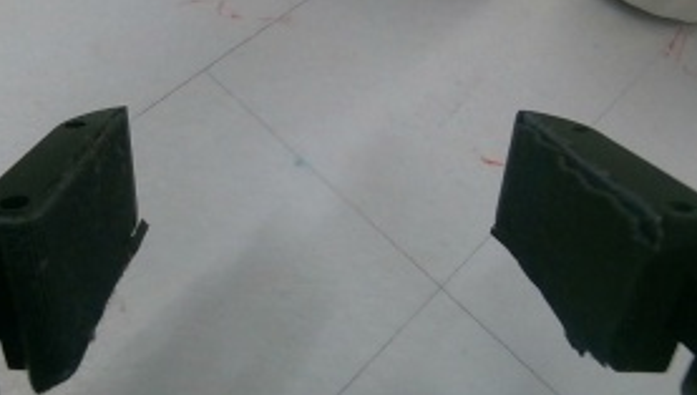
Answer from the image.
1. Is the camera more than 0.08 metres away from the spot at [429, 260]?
Yes
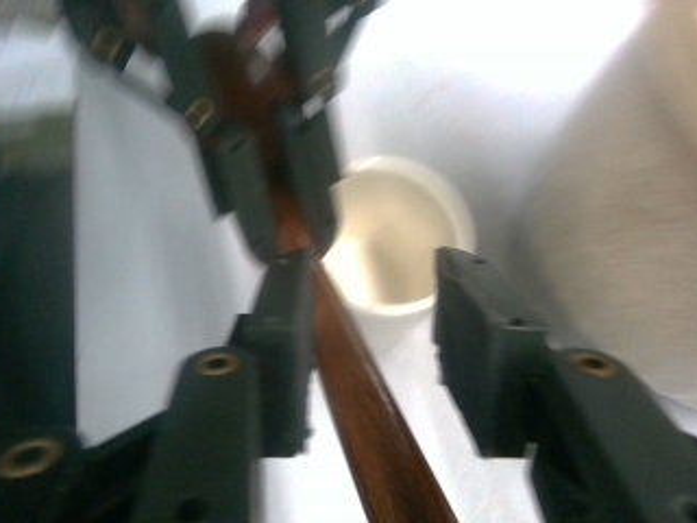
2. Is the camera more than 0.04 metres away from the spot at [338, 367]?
Yes
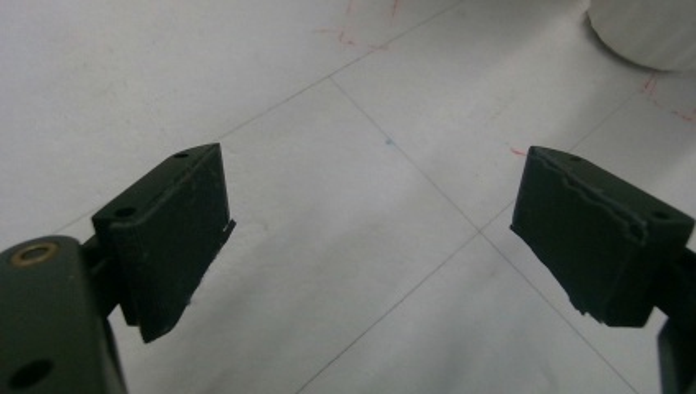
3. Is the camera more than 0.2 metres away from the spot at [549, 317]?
No
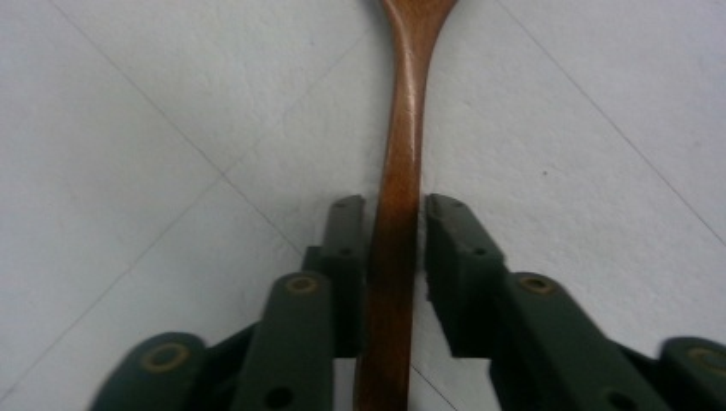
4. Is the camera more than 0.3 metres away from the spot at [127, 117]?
No
